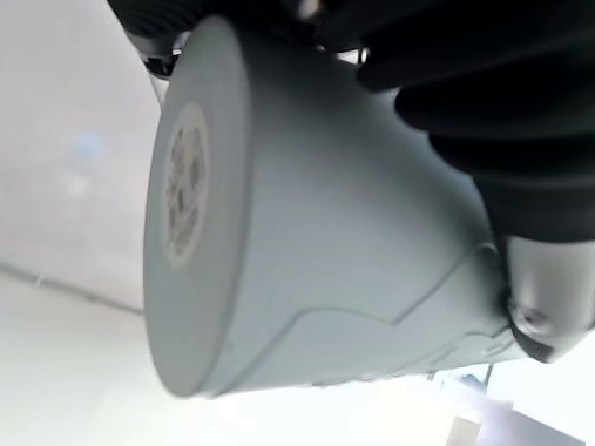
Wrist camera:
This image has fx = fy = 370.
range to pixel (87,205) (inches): 25.7
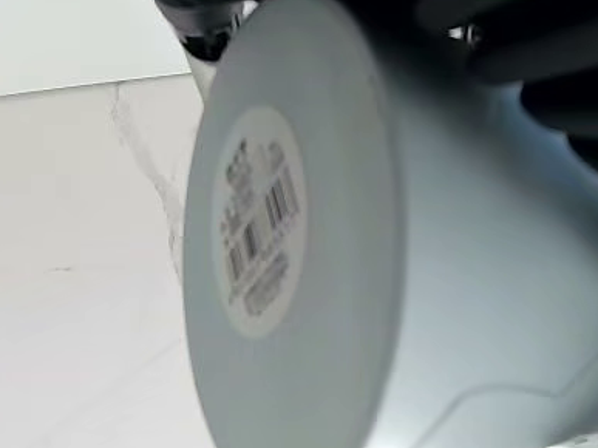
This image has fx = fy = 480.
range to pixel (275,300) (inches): 3.1
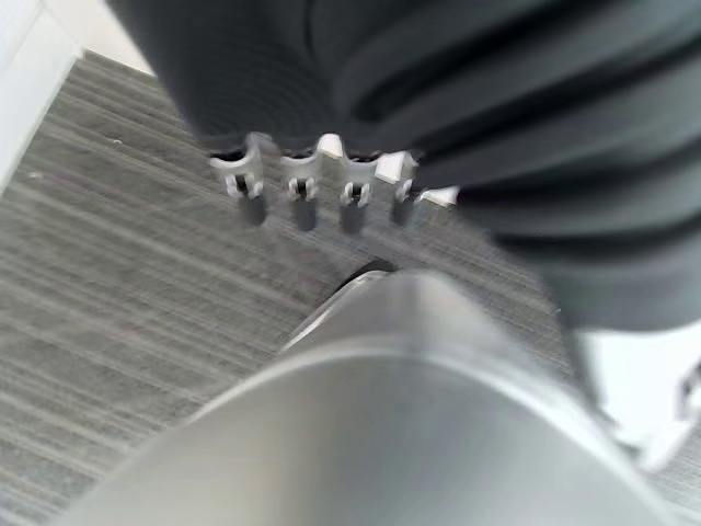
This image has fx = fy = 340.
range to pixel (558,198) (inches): 2.9
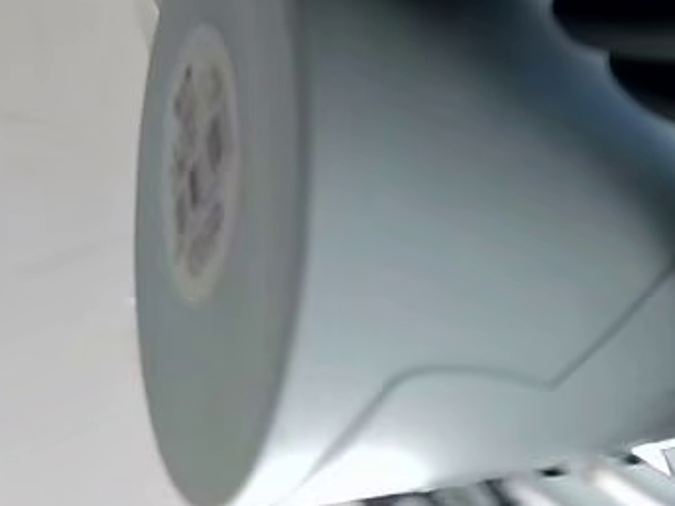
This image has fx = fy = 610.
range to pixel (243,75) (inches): 2.7
